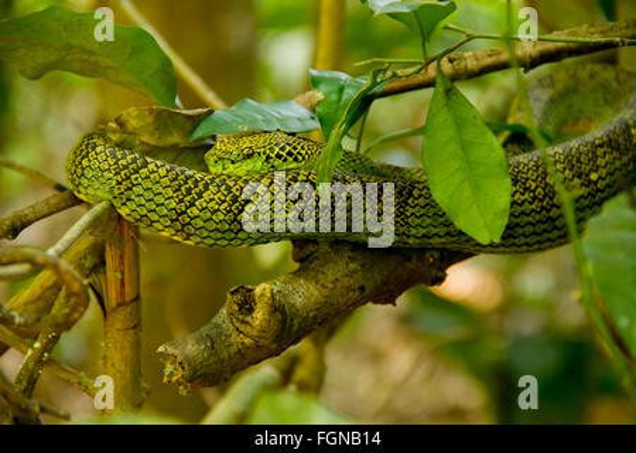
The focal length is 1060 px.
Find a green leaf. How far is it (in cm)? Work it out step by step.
Position in the image: (465, 164)
Edges: (438, 67), (491, 241)
Apparent span = √((491 − 438)² + (241 − 67)²) = 182 px
Actual span ≈ 7.2 cm
Depth = focal length × actual span / apparent span = 1060 × 7.2 / 182 = 41.9 cm
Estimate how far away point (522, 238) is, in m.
0.511
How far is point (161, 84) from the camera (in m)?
0.470
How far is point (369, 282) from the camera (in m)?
0.468
